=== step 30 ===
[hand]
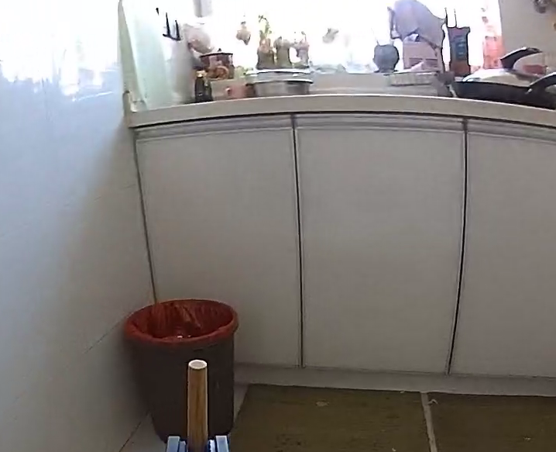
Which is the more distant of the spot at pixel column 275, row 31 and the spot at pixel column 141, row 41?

the spot at pixel column 275, row 31

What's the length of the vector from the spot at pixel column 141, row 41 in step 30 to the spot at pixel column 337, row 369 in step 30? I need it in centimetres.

103.1 cm

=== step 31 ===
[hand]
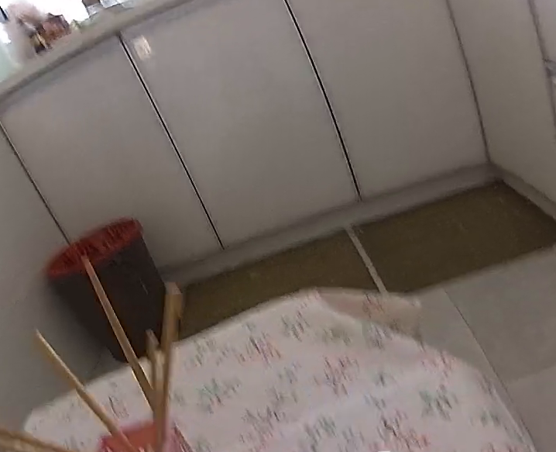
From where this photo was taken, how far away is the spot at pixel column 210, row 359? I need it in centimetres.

57.0 cm

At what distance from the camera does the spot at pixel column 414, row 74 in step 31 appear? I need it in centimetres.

119.0 cm

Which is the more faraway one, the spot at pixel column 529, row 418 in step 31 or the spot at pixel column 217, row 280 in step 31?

the spot at pixel column 217, row 280 in step 31

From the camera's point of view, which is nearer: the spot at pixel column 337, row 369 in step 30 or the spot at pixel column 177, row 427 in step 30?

the spot at pixel column 177, row 427 in step 30

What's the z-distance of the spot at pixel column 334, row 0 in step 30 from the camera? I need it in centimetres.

165.1 cm

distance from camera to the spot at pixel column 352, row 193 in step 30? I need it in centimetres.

113.2 cm

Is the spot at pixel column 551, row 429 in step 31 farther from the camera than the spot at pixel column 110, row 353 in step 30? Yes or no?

no

